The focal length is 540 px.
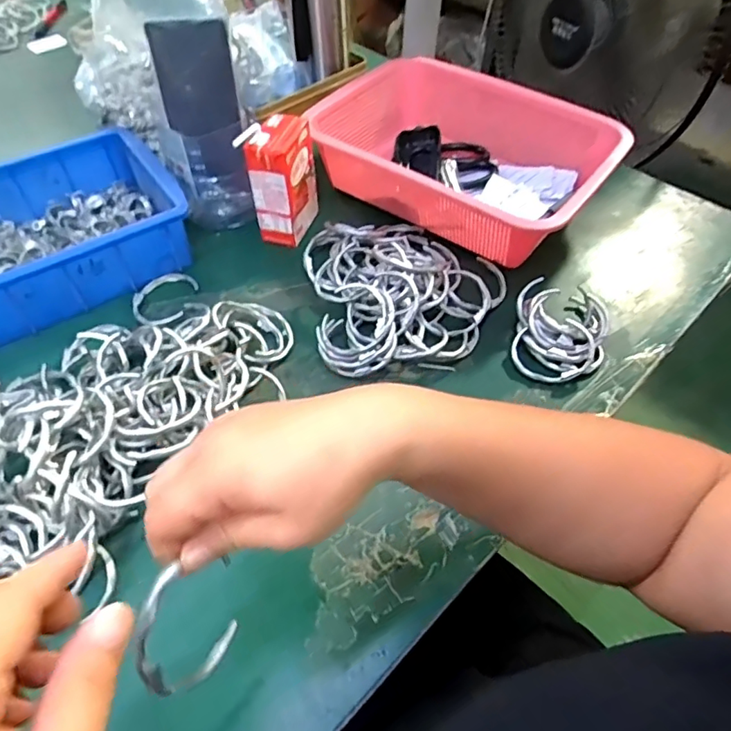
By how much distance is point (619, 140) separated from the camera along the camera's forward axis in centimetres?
54.8

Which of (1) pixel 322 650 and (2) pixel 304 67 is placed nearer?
(1) pixel 322 650

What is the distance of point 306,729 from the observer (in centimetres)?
31.2

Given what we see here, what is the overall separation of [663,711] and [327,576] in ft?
0.698

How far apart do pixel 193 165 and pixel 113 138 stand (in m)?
0.114

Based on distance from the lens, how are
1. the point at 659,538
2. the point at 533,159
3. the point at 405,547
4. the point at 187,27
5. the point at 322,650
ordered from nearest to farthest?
1. the point at 659,538
2. the point at 322,650
3. the point at 405,547
4. the point at 187,27
5. the point at 533,159

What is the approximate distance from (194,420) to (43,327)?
0.201 meters

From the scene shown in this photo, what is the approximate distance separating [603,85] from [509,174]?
217 mm

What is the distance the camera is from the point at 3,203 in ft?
1.784

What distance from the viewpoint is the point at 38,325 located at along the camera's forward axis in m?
0.483

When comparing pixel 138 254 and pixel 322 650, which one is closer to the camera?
pixel 322 650

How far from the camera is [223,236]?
573 millimetres

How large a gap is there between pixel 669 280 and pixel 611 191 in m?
0.143

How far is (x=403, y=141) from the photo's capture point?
625 millimetres

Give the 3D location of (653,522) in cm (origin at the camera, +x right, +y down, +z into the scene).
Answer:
(15.5, 8.4, 28.9)

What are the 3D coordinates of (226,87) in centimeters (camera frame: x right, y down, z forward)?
(-13.3, -26.6, 51.6)

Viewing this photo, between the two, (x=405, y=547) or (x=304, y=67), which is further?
(x=304, y=67)

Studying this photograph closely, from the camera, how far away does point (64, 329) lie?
0.496 m

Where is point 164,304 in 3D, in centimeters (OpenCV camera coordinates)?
(-19.2, -5.8, 51.4)

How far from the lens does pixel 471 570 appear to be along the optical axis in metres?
0.364

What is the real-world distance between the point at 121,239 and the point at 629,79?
610 millimetres

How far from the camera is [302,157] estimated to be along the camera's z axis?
526mm

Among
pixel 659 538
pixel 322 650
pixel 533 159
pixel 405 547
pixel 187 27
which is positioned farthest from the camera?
pixel 533 159
